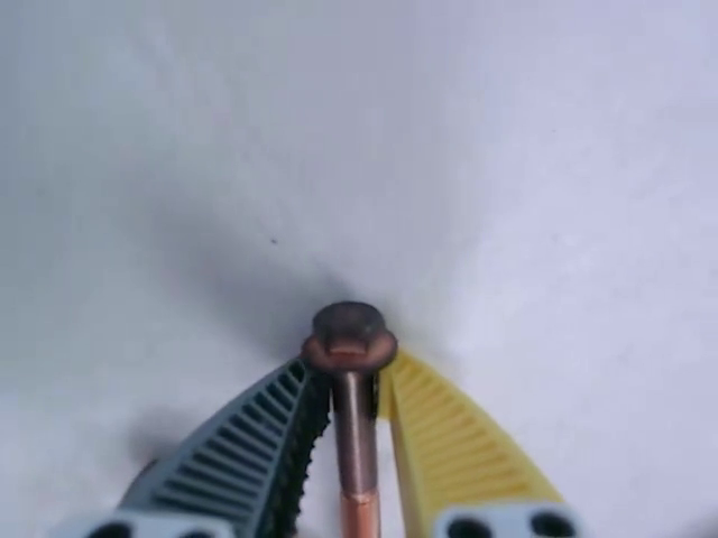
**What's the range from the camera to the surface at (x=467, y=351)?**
~124mm

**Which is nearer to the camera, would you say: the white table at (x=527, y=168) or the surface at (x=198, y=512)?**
The surface at (x=198, y=512)

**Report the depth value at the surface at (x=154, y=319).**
~115mm

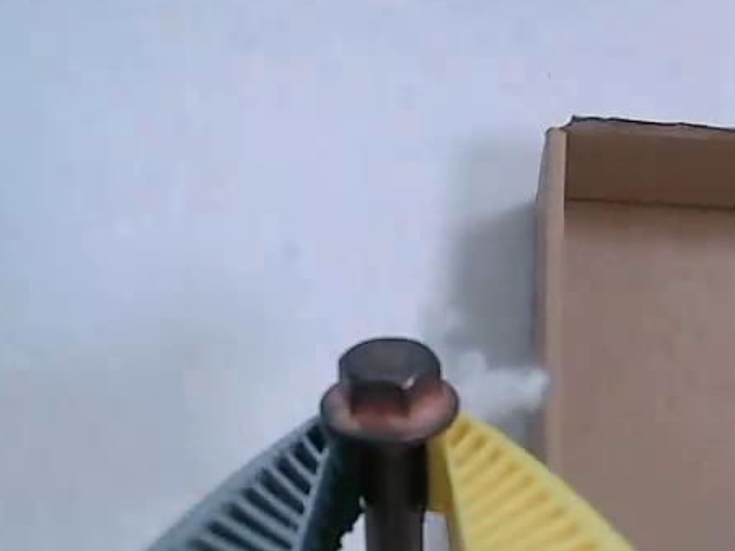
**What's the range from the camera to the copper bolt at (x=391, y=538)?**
~122mm

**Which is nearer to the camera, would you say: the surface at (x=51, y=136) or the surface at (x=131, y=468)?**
The surface at (x=131, y=468)

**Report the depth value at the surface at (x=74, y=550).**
~230mm

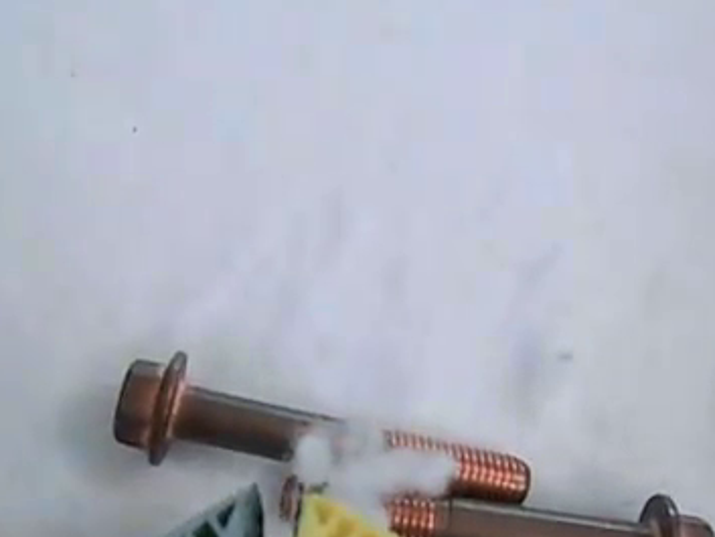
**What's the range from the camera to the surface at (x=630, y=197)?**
~189mm

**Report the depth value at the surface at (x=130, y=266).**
~176mm

